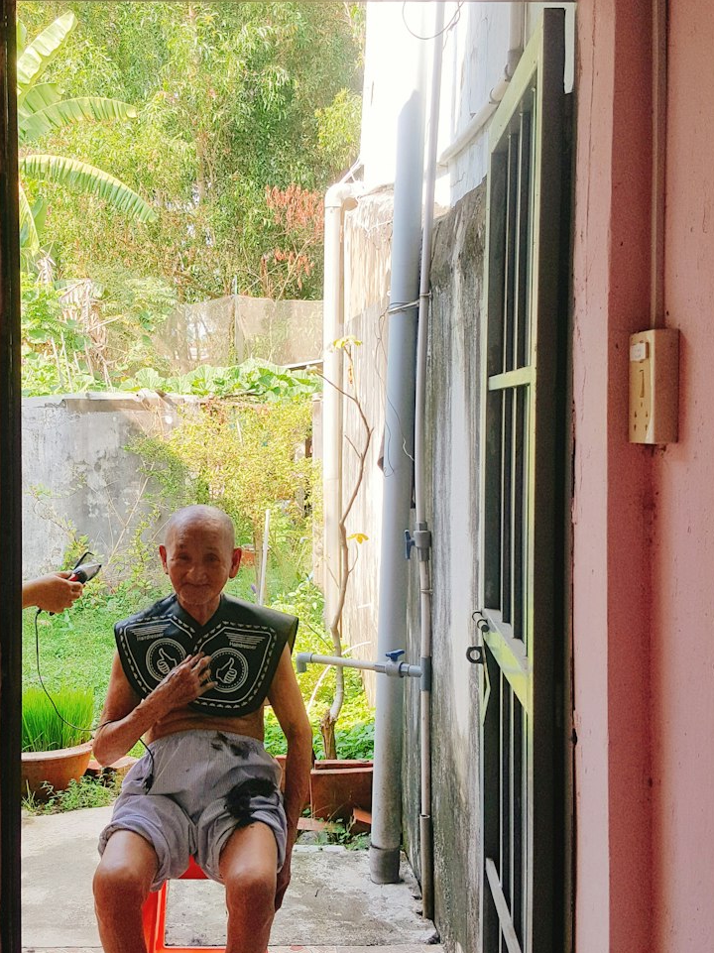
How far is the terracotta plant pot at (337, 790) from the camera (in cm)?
455.5
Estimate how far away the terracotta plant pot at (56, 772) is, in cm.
488.3
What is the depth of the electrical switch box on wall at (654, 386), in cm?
154.0
